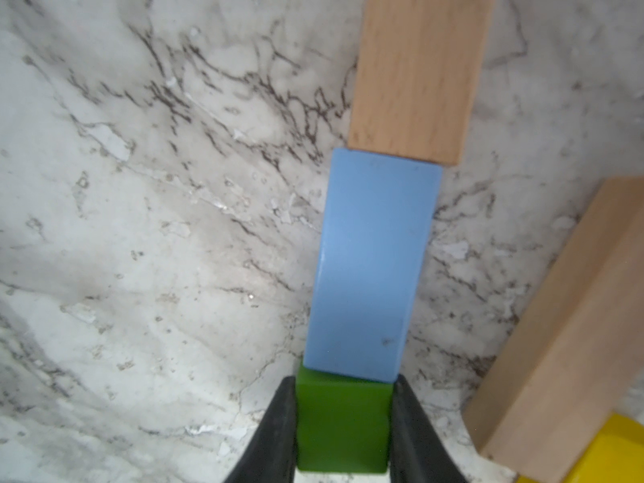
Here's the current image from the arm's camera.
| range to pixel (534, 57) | 0.073 m. |
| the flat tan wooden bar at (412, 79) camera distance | 0.064 m. |
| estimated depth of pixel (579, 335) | 0.074 m. |
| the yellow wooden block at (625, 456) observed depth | 0.080 m. |
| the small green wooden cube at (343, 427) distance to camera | 0.084 m. |
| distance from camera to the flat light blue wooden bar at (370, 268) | 0.074 m. |
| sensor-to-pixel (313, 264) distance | 0.091 m. |
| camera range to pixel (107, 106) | 0.087 m. |
